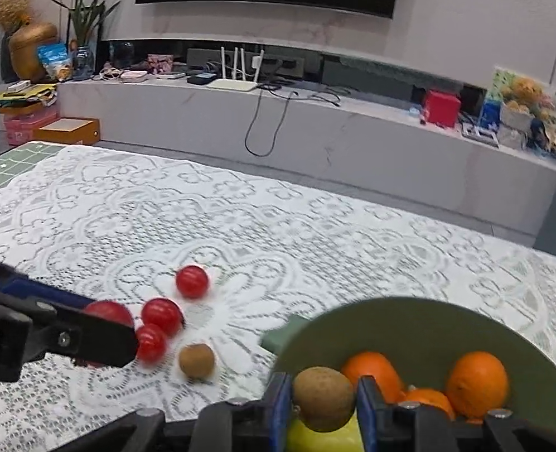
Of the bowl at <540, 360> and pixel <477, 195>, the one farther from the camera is pixel <477, 195>.
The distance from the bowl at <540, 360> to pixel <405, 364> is 0.099 m.
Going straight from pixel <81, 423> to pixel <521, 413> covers 0.313 m.
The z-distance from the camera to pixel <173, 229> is 0.493 m.
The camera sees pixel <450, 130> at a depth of 1.522 m.
